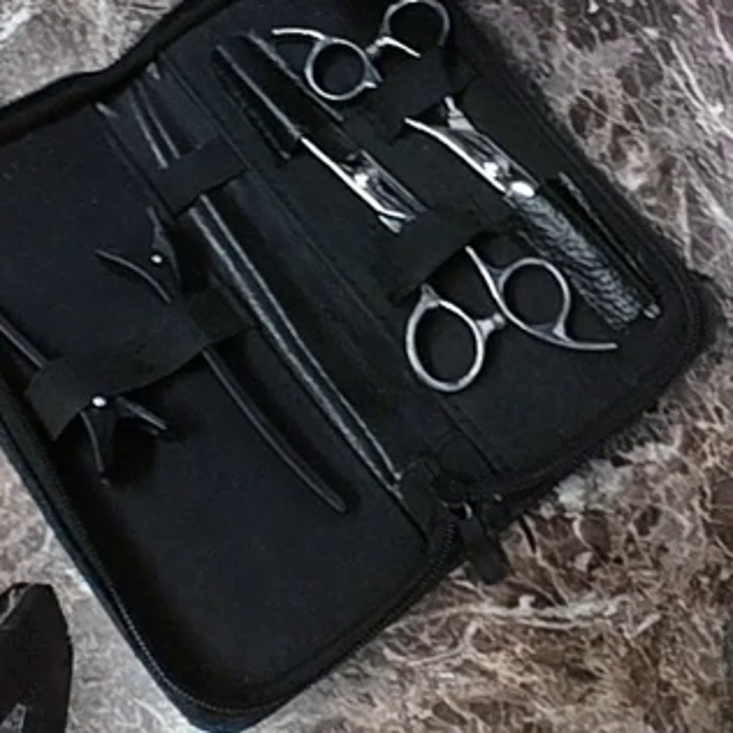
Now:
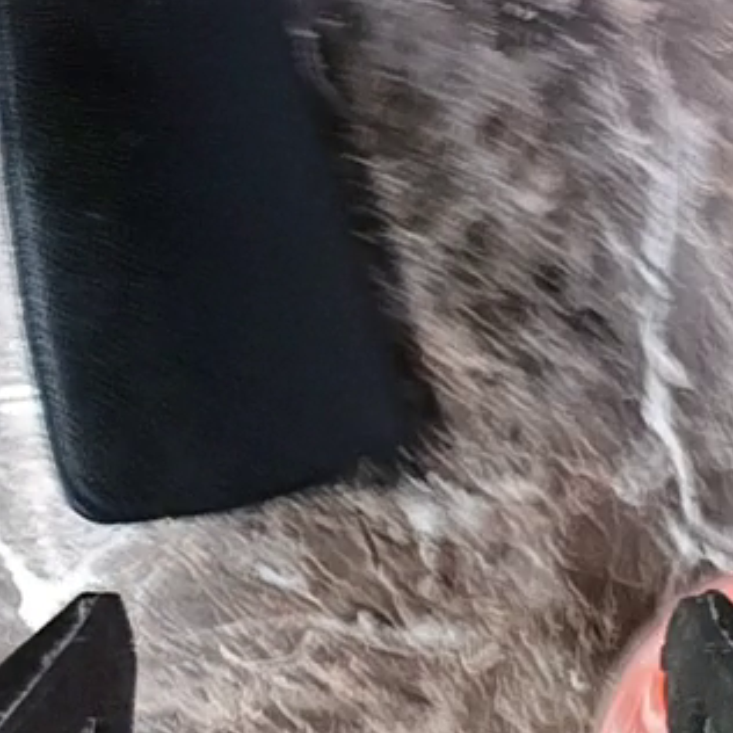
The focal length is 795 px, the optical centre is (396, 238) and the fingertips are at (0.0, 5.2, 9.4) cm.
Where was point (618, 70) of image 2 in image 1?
[683, 48]
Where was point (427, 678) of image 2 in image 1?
[592, 655]
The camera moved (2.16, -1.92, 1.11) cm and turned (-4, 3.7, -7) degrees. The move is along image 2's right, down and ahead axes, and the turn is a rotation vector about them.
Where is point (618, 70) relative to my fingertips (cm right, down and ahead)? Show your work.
Same point in image 1: (683, 48)
Lens distortion: too large to triangulate
Depth by eye: about 28.1 cm
Right of the camera: about 8.2 cm
Down from the camera: about -6.2 cm
Offset = (right, down, depth) - fingertips = (8.2, -6.2, 28.1) - (0.0, 5.2, 9.4) = (8.2, -11.4, 18.7) cm
Is that point where the fingertips would close? no
